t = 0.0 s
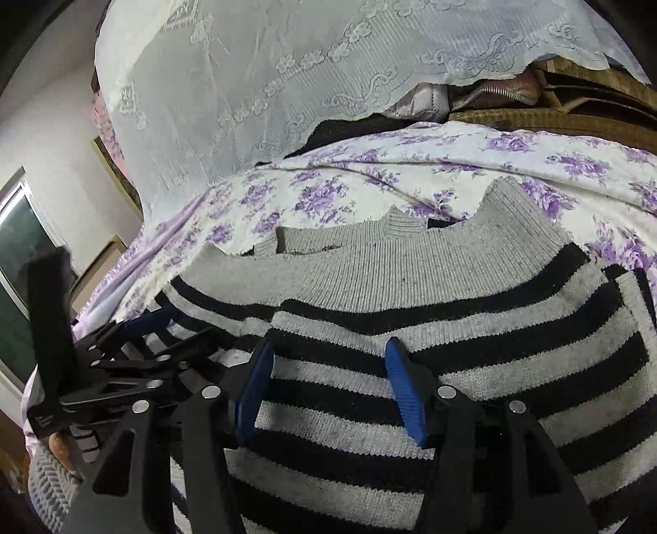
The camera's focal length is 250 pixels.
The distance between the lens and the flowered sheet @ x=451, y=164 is 19.2 cm.
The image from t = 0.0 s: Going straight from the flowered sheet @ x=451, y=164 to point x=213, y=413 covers 24.3 cm.
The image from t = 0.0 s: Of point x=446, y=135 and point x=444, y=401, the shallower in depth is point x=444, y=401.
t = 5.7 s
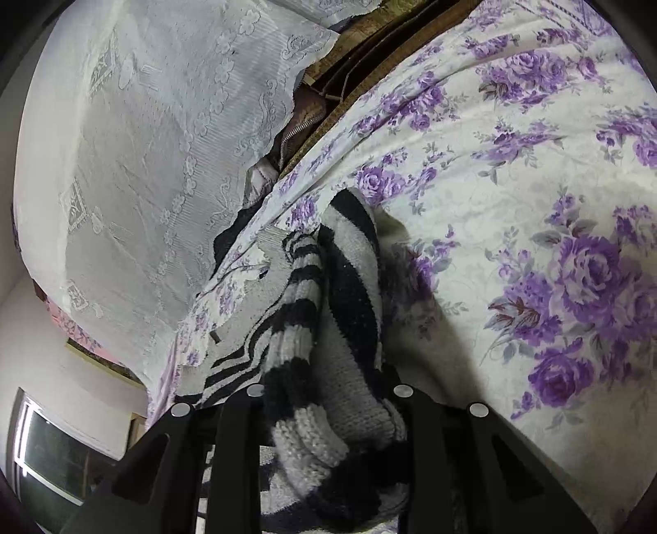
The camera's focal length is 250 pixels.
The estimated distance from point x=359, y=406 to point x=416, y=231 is 9.4 cm.
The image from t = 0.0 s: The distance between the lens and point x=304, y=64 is 35.5 cm.
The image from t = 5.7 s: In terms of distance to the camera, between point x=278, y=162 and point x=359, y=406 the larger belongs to point x=278, y=162.
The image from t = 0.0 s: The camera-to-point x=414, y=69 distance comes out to 28.3 cm.
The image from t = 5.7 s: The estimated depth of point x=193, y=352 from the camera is 45.2 cm.
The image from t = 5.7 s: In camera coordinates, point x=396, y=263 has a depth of 12.9 cm.
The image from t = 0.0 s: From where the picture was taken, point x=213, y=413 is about 6.5 cm away.
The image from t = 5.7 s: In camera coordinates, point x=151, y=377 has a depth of 86.0 cm.
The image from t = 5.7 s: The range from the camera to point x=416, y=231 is 12.7 cm.
